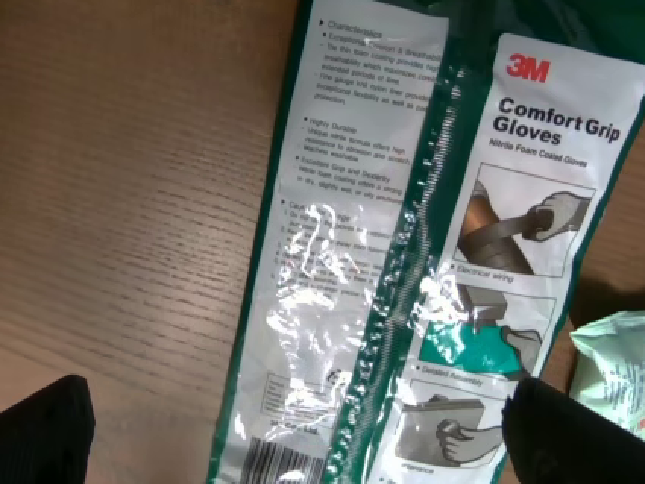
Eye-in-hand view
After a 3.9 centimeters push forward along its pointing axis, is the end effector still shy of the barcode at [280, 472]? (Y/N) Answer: Y
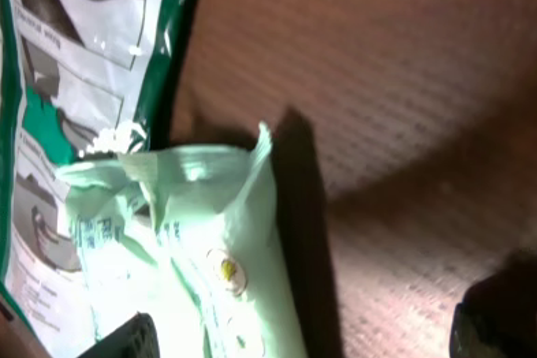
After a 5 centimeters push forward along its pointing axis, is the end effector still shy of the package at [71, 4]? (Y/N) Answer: Y
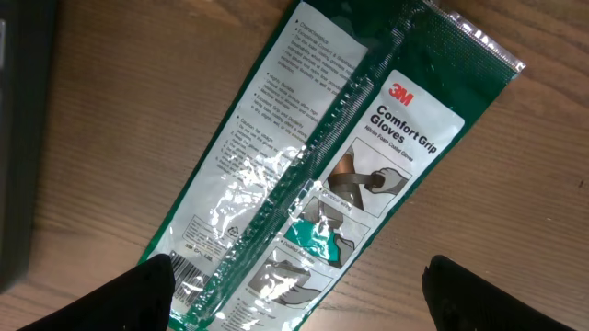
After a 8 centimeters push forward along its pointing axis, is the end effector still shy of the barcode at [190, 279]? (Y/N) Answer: Y
